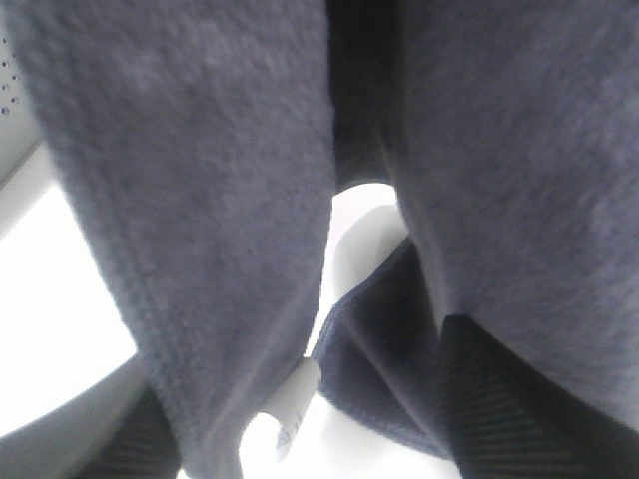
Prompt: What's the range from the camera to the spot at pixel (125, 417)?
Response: 7.6 centimetres

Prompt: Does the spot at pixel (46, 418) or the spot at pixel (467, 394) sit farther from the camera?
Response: The spot at pixel (467, 394)

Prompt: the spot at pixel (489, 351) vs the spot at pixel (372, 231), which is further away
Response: The spot at pixel (372, 231)

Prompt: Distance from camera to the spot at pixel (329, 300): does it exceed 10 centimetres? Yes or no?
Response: Yes

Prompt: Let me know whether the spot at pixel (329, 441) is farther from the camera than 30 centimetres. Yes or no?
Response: No

